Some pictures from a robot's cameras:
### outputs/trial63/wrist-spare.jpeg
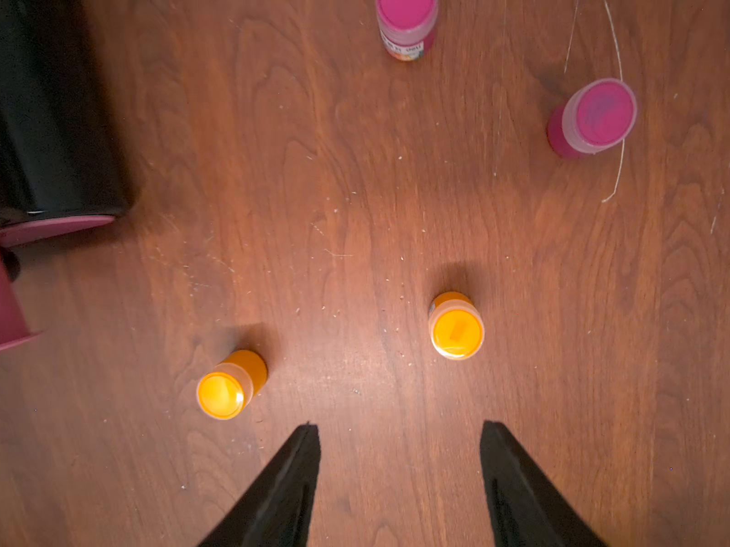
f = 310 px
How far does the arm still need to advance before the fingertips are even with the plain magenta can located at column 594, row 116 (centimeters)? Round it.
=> 12
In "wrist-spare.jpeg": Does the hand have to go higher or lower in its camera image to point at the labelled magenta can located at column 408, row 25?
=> up
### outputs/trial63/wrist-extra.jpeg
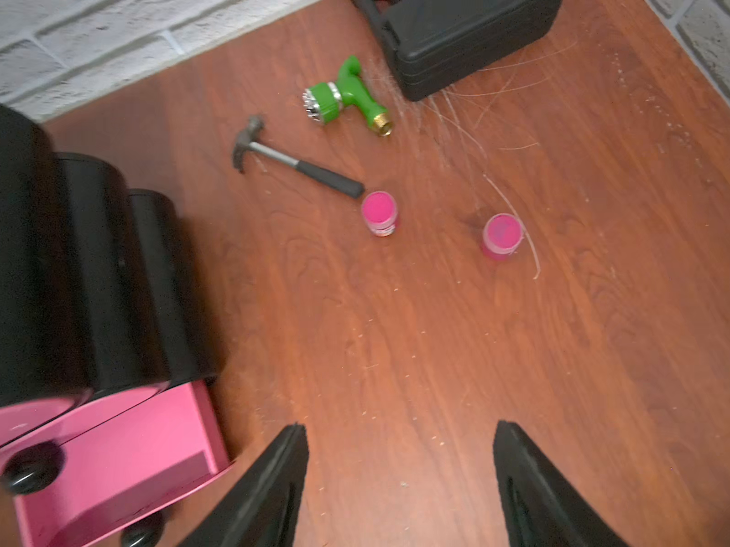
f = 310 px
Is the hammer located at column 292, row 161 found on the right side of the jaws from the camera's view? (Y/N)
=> N
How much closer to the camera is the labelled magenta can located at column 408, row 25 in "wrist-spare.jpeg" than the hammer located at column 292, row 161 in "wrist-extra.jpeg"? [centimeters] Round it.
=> 19
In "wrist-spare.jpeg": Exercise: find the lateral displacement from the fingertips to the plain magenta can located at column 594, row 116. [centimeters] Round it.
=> 10 to the right
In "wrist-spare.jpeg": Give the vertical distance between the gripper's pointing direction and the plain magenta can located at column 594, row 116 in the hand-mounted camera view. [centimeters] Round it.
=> 8 up
